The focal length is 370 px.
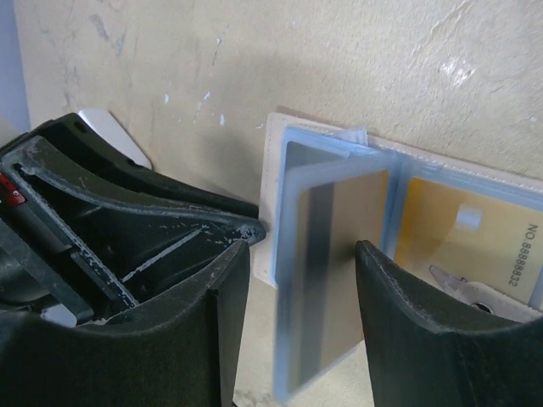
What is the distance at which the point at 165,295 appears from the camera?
0.305ft

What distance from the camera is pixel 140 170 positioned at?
0.700 ft

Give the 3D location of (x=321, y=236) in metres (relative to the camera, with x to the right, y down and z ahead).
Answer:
(0.018, 0.012, 0.130)

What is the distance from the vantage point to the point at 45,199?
0.174 meters

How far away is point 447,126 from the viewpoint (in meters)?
0.139

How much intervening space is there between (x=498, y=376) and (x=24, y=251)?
0.191 metres

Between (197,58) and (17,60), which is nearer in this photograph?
(197,58)

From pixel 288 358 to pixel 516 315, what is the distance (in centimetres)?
8.7

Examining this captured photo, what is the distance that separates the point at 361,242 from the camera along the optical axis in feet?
0.452

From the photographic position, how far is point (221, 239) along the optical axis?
0.204 meters

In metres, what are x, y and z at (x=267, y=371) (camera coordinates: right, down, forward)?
(-0.002, 0.122, 0.266)

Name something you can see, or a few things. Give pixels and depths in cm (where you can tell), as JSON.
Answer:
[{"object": "credit cards", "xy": [482, 242], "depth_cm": 13.7}, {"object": "lifted clear leaf", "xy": [329, 280]}]

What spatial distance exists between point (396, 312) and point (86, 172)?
0.157 m

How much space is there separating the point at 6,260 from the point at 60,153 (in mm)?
60

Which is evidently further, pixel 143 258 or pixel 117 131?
pixel 117 131

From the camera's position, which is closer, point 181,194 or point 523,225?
point 523,225

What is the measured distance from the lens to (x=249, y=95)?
22.0 centimetres

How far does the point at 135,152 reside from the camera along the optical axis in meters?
0.331
